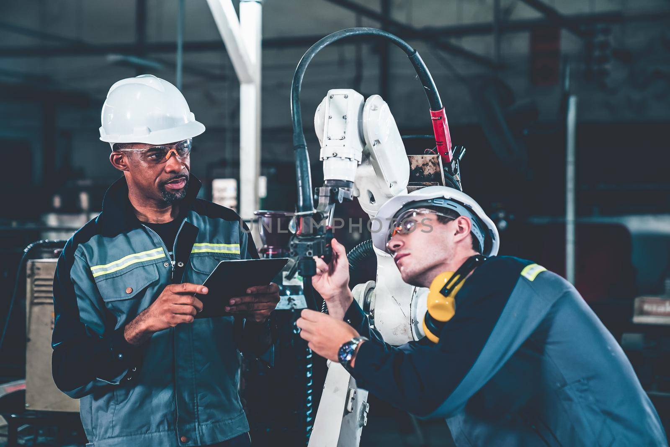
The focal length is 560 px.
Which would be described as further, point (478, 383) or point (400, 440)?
point (400, 440)

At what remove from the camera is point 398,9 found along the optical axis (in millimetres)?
10688

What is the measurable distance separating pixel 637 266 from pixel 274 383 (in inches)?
342

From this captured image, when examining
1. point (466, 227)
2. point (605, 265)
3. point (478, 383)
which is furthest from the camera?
point (605, 265)

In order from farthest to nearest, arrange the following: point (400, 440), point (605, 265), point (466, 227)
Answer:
point (605, 265)
point (400, 440)
point (466, 227)

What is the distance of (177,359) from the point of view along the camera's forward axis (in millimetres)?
1608

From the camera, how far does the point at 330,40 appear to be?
1.66 meters

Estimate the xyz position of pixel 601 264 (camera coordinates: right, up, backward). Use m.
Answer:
(3.27, -0.50, -6.93)

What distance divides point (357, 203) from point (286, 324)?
219 inches

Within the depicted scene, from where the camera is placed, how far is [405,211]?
5.38 feet

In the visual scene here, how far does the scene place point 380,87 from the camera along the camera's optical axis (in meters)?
11.0

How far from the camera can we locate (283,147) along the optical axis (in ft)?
38.0

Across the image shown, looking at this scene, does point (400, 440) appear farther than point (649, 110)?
No

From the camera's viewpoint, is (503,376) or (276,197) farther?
(276,197)

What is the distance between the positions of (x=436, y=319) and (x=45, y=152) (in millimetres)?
13181

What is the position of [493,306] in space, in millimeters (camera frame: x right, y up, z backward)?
(364, -192, -1302)

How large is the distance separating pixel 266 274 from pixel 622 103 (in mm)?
10108

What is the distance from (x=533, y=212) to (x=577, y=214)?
72 cm

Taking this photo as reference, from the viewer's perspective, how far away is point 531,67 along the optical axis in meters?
10.3

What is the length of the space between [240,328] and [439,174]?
859mm

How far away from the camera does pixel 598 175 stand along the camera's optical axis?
989cm

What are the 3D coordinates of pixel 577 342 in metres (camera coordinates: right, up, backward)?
(0.58, -0.28, -1.34)

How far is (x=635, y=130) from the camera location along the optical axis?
32.1ft
